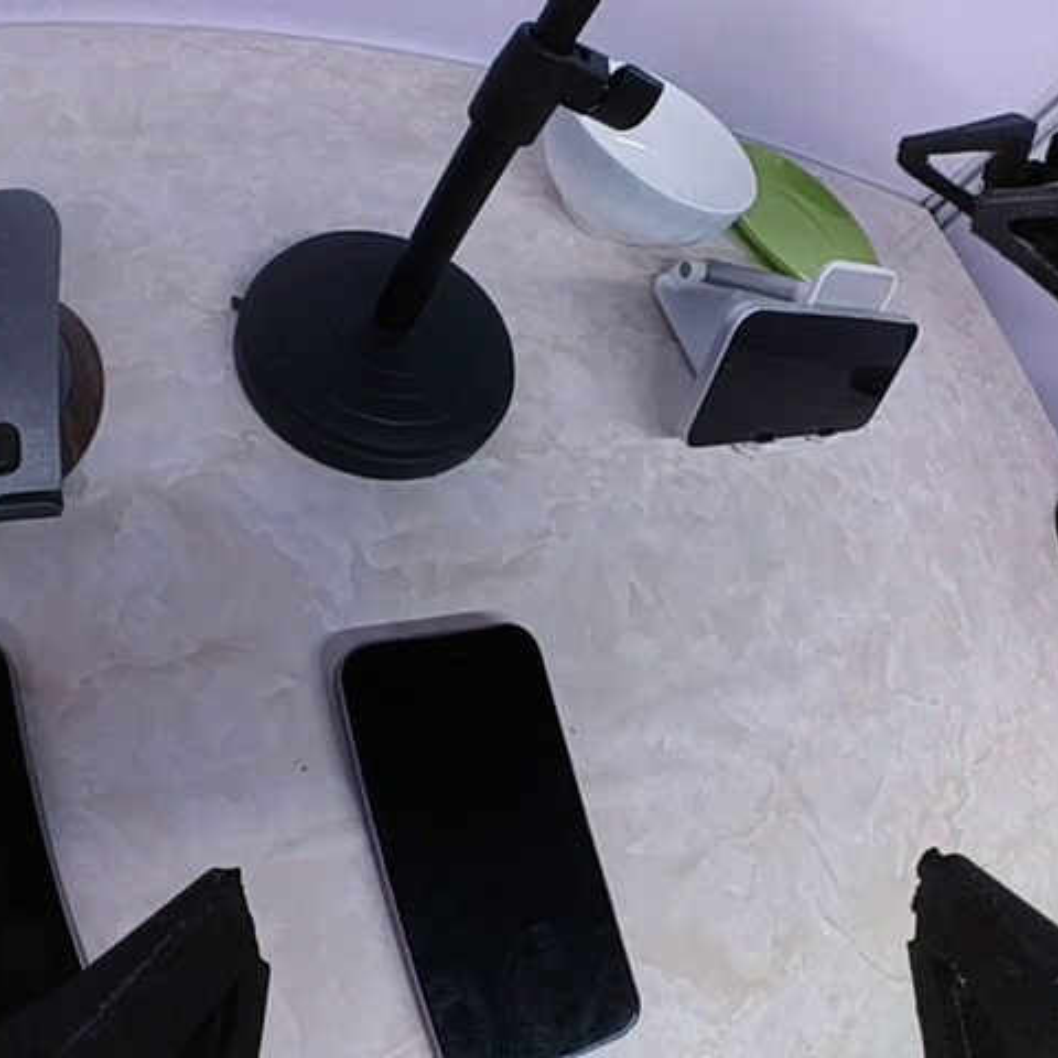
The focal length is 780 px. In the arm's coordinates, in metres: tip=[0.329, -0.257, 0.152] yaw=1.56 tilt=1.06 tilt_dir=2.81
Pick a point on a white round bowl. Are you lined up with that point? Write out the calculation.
White round bowl: pixel (649, 188)
Going straight down, the gripper lands at: (350, 920)
Offset right in the image ≈ 0.082 m
Offset up in the image ≈ 0.295 m
Image right, in the arm's axes = (cos(yaw), sin(yaw)) = (cos(1.56), sin(1.56)) = (0.011, 1.000)
Image up, in the arm's axes = (-sin(yaw), cos(yaw)) = (-1.000, 0.011)
Move = offset right × image right + offset up × image up = 0.082 × (0.011, 1.000) + 0.295 × (-1.000, 0.011) = (-0.294, 0.085) m
New position = tip + move = (0.329, -0.257) + (-0.294, 0.085) = (0.035, -0.172) m
Distance to move = √((-0.294)² + 0.085²) = 0.306 m
Lined up (within 0.02 m)? 0.306 ≥ 0.02, so no
